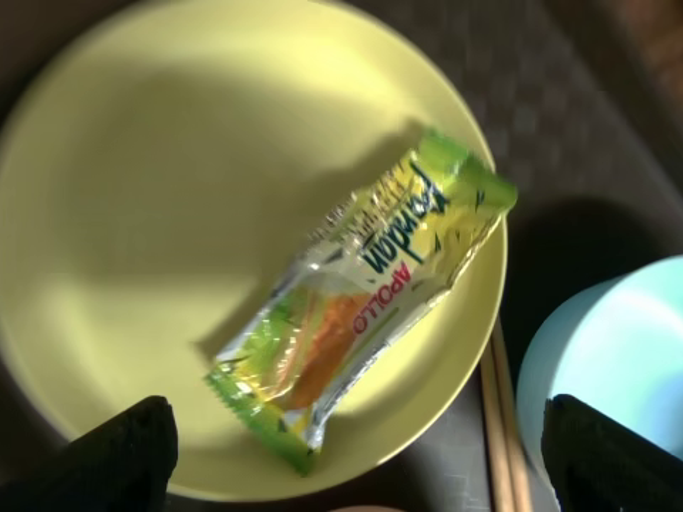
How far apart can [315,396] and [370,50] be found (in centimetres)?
13.5

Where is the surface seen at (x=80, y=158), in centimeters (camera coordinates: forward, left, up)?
(17.7, 9.9, 3.7)

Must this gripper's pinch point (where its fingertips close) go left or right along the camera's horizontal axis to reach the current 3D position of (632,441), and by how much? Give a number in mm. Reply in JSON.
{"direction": "right", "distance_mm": 43}

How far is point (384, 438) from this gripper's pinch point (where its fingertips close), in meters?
0.087

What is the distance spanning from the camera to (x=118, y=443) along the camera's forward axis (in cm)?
7.5

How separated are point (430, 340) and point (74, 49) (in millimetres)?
172

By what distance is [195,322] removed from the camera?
0.605 feet

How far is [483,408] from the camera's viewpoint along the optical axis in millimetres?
196

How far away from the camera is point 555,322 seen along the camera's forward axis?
7.24 inches

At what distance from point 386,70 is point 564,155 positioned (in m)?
0.090

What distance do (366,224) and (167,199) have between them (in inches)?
3.16

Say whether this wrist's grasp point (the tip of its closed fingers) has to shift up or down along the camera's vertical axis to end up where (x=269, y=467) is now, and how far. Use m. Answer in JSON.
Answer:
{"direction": "down", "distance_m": 0.046}

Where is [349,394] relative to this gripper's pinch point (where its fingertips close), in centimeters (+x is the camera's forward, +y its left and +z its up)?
(9.3, -0.1, -2.2)

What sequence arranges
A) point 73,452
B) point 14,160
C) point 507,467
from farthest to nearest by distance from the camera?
point 507,467 → point 14,160 → point 73,452

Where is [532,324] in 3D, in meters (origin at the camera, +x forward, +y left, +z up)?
(0.199, -0.084, -0.030)

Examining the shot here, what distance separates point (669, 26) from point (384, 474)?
244 millimetres

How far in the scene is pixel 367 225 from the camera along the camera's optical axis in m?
0.177

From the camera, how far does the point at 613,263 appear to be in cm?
20.4

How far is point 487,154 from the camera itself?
17.5cm

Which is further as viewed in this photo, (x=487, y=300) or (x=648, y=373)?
(x=648, y=373)

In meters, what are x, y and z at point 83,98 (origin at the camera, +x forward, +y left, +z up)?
(0.172, 0.095, 0.058)

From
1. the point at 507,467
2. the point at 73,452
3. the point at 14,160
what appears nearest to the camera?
the point at 73,452

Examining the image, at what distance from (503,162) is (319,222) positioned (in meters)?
0.086

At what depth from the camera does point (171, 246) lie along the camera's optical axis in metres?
0.186

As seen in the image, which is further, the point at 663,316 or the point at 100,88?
the point at 663,316

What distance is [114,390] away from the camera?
0.575ft

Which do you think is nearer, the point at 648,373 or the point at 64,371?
the point at 64,371
